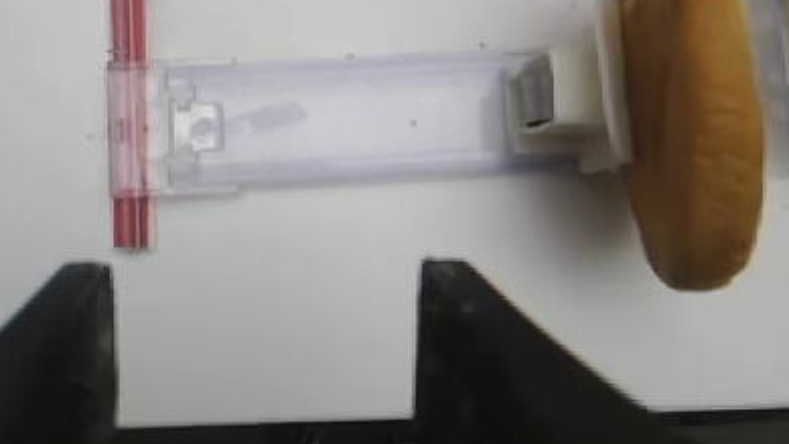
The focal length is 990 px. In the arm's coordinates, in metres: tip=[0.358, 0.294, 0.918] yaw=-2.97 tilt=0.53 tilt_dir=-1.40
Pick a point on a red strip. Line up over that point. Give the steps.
Red strip: pixel (132, 211)
Where the gripper would land: (259, 289)
Error right in the image: about -0.036 m
Error up in the image: about 0.021 m
Image right, in the arm's axes = (cos(yaw), sin(yaw)) = (cos(-2.97), sin(-2.97)) = (-0.985, -0.171)
Image up, in the arm's axes = (-sin(yaw), cos(yaw)) = (0.171, -0.985)
Move = error right * image right + error up * image up = -0.036 * (-0.985, -0.171) + 0.021 * (0.171, -0.985) = (0.039, -0.015) m
Goal = tip + move = (0.358, 0.294) + (0.039, -0.015) = (0.397, 0.279) m
Length of the move = sqrt(0.039^2 + (-0.015)^2) = 0.042 m
Lined up before the move (within 0.02 m)? 0.042 >= 0.02, so no
